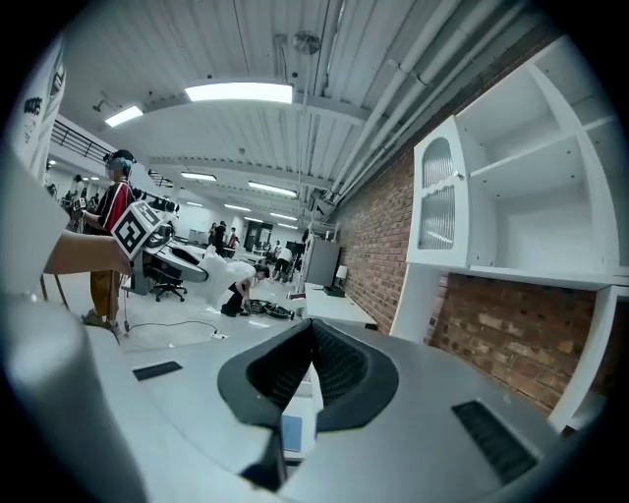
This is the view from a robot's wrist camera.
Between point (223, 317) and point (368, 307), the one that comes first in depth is point (368, 307).
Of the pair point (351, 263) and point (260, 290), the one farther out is point (260, 290).
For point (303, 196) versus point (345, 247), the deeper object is point (303, 196).
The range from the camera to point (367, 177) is 2.10 m.
